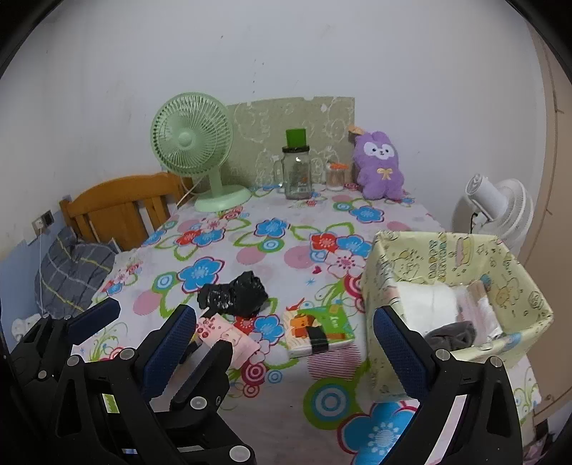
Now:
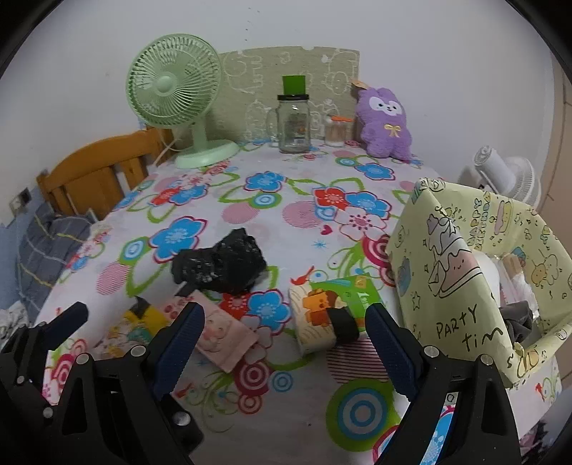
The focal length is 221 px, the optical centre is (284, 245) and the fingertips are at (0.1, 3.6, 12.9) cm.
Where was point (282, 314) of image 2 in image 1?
[278, 331]
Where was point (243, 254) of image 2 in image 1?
[251, 289]
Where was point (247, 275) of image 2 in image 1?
[254, 304]
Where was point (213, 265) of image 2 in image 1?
[229, 296]
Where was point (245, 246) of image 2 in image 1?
[252, 284]
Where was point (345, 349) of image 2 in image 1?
[320, 356]
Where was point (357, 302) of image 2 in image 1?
[329, 323]
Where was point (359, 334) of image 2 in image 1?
[329, 346]
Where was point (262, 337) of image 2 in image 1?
[263, 347]
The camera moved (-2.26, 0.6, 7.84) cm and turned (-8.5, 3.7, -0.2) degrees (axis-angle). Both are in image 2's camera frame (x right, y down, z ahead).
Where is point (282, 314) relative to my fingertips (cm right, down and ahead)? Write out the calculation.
In image 1: (278, 331)
Lens distortion: too large to triangulate
Depth by eye ≈ 18.3 cm
Right of the camera ≈ -0.2 cm
Down from the camera ≈ 5.9 cm
Offset = (right, down, depth) - fingertips = (-0.2, 5.9, 18.3) - (0.1, 3.6, 12.9) = (-0.3, 2.3, 5.4) cm
Is that point where the fingertips would close? no
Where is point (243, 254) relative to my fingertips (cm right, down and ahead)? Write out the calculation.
In image 1: (251, 289)
Lens distortion: small
With the camera's turn undone = (251, 289) rotated by (8.5, -3.7, 0.2) degrees = (237, 256)
Parallax in x = 237 - 243 = -6 px, too small to triangulate
Depth by eye ≈ 17.8 cm
Right of the camera = (x - centre x) × depth / focal length = (243 - 284) × 17.8 / 221 = -3.3 cm
Down from the camera = (y - centre y) × depth / focal length = (254 - 245) × 17.8 / 221 = 0.7 cm
Offset = (right, down, depth) - fingertips = (-3.3, 0.7, 17.8) - (0.1, 3.6, 12.9) = (-3.4, -2.9, 4.9) cm
Is that point where the fingertips would close? no
